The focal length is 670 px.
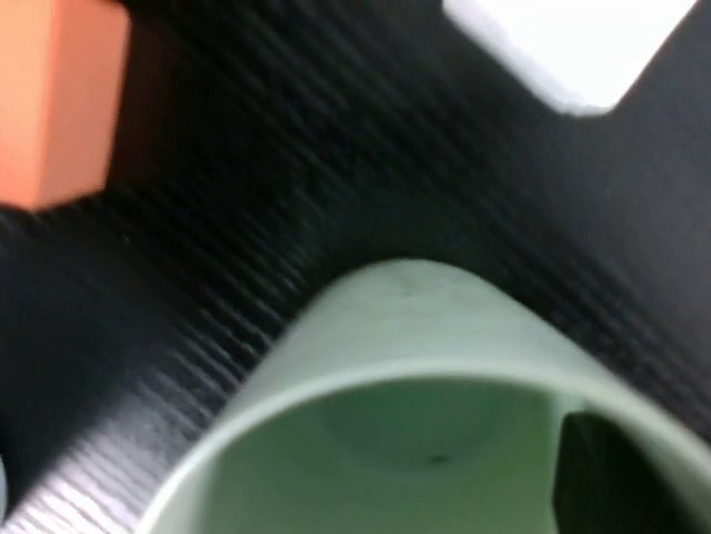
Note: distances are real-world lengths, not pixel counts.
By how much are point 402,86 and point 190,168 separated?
57mm

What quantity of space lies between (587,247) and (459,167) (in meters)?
0.041

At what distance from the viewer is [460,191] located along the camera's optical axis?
174 millimetres

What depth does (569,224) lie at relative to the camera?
0.178m

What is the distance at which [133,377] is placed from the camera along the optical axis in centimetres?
18.6

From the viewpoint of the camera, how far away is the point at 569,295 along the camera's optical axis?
0.601 feet

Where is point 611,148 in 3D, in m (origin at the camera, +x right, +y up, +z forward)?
(0.068, 0.032, 0.173)

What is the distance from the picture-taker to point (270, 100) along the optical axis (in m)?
0.168

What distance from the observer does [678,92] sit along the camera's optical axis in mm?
169

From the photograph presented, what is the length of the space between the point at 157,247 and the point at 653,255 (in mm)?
132

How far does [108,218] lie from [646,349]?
0.491 ft

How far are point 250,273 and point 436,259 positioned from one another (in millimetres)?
50

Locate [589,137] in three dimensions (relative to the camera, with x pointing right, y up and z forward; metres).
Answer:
(0.062, 0.035, 0.172)

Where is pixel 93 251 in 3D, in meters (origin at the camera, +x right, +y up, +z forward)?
(-0.066, 0.006, 0.177)

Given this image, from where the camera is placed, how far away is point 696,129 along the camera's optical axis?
0.563 feet

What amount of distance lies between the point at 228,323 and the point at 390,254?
0.048 metres

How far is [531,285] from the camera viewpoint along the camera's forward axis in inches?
7.16

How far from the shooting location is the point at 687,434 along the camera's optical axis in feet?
0.633
